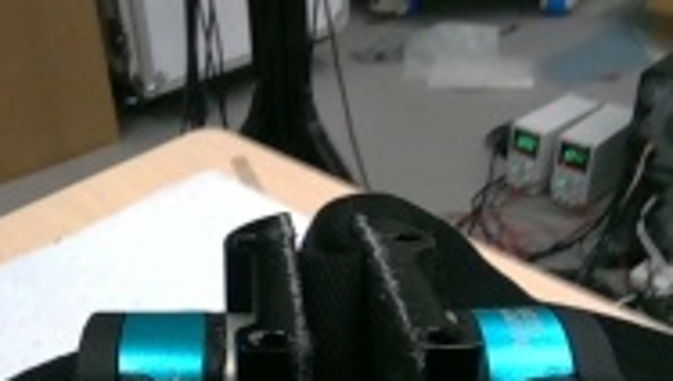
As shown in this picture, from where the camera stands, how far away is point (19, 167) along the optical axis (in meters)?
1.89

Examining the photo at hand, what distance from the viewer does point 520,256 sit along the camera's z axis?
1.60 meters

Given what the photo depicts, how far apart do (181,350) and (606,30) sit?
2.79m

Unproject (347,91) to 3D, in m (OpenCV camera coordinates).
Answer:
(0.024, -0.289, 2.353)

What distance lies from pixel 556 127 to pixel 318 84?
0.85 metres

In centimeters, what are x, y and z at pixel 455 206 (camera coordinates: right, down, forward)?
(25.9, 3.9, 180.0)

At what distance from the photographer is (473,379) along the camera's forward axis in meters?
0.08

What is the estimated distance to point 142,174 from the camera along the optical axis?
62.7cm

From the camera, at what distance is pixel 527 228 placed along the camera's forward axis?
168.5 centimetres

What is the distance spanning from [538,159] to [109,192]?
1.30m

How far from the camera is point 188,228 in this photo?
0.53 metres

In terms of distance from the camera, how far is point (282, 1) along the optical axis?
1349mm

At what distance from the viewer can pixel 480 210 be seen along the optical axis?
174.4 cm

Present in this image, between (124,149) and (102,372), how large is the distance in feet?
6.53

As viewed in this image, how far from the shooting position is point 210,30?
1.21 m

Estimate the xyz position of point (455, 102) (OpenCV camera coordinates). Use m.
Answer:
(0.322, -0.243, 2.264)

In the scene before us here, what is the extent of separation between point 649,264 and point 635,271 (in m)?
0.03
